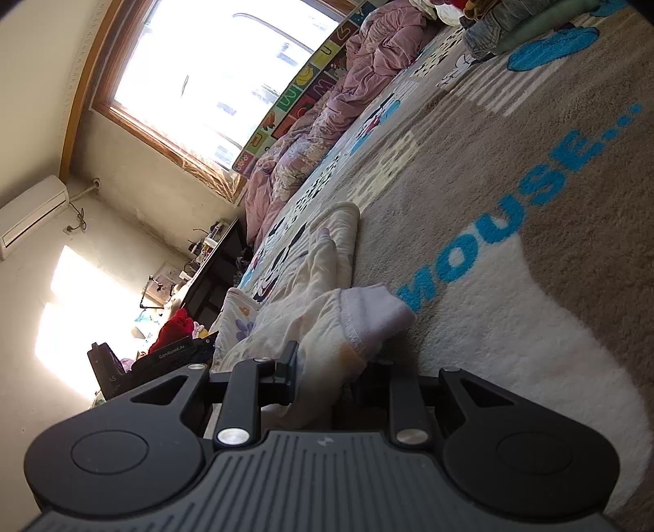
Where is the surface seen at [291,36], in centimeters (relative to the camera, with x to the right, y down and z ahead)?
(-18.0, -135.7, 131.7)

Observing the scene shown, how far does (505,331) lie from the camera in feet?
0.320

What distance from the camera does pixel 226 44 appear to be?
54.77 inches

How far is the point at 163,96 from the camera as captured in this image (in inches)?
64.22

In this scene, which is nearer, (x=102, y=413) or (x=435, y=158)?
(x=102, y=413)

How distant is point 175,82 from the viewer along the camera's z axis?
1.563m

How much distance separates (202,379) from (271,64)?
190.9 cm

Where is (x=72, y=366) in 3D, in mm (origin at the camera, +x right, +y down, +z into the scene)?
(-1507, 533, 1318)

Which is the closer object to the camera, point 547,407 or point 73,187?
point 547,407

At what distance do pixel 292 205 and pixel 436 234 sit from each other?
3.497 ft

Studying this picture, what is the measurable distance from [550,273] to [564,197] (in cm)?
3.8

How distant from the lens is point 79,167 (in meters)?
1.973

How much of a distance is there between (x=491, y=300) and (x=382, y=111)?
75.7cm

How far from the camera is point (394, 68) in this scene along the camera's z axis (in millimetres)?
1061

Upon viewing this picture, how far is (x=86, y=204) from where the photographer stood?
1.971 metres

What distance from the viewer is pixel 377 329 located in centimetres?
10.4

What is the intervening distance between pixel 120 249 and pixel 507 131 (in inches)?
99.25

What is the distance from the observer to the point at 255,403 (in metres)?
0.069

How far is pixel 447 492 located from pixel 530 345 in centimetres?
6.8

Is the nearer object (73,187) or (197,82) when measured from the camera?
(197,82)

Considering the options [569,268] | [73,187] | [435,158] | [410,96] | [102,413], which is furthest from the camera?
[73,187]

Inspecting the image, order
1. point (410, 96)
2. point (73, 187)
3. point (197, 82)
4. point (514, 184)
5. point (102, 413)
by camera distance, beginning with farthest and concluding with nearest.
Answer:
1. point (73, 187)
2. point (197, 82)
3. point (410, 96)
4. point (514, 184)
5. point (102, 413)

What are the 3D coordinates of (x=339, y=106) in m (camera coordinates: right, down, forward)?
(0.075, -0.785, 1.244)
